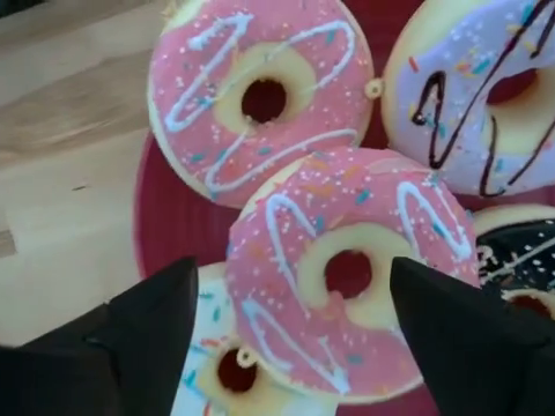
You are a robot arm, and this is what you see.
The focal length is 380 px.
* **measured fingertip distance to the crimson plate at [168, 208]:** 0.074 meters.
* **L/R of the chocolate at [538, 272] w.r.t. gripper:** Right.
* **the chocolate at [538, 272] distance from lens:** 0.126 meters.
